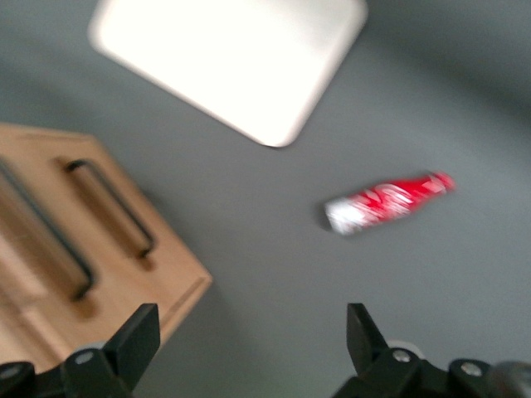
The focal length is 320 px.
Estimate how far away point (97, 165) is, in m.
0.51
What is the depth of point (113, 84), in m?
0.55
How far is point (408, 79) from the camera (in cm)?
49.8
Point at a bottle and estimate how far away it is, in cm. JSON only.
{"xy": [390, 201], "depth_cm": 50.4}
